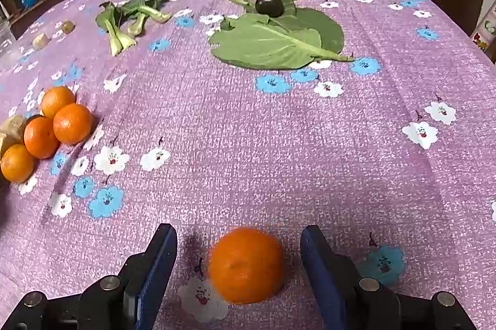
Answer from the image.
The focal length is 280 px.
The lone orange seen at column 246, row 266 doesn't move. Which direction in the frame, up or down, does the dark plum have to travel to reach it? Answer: down
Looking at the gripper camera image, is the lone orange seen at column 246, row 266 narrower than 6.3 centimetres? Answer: yes
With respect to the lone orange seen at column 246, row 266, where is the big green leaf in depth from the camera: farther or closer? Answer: farther
